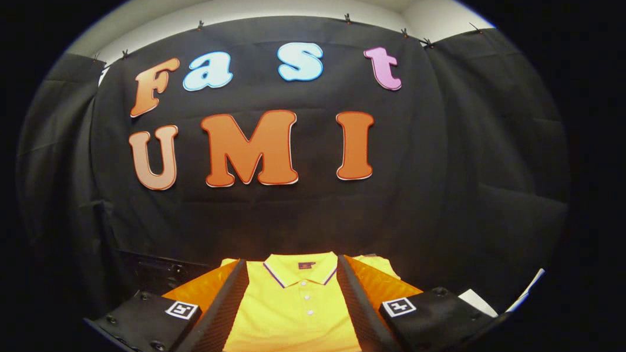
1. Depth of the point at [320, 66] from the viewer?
0.704 metres
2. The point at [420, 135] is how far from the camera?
0.810 metres
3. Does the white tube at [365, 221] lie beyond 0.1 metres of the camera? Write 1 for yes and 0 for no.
not in view
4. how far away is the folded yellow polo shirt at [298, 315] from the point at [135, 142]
1.038 metres
